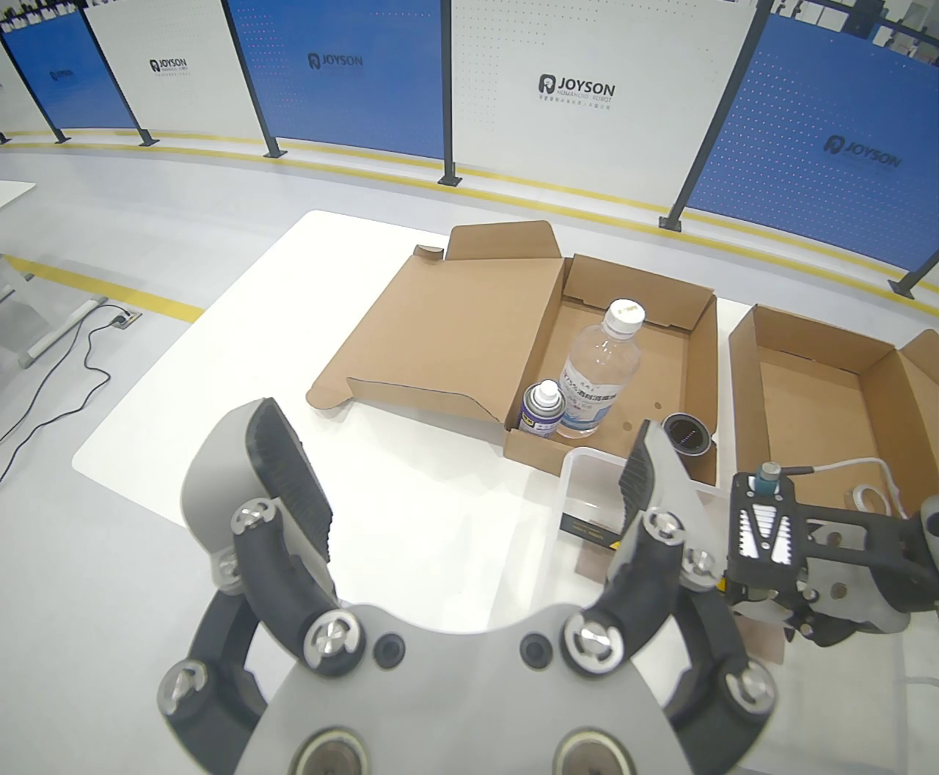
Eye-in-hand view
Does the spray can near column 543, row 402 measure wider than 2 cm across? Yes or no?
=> Yes
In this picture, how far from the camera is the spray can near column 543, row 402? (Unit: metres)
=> That's 0.340 m.
